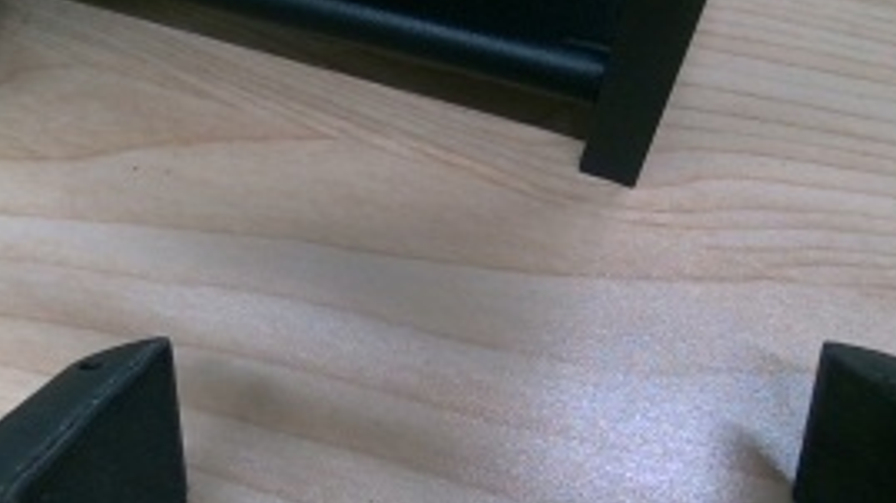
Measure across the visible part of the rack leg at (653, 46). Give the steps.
True size ≈ 1.4 cm
Opposite edges: (617, 33), (685, 58)
Size in the image = sqrt((685 - 617)^2 + (58 - 33)^2) = 72 px
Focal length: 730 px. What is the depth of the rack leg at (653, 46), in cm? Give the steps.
Depth = focal length * true size / size in the image = 730 * 1.4 / 72 = 14.2 cm
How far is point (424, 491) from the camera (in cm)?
13.7
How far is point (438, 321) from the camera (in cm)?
15.4
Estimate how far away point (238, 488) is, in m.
0.137
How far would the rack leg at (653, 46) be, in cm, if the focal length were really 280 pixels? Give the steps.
Depth = focal length * true size / size in the image = 280 * 1.4 / 72 = 5.4 cm
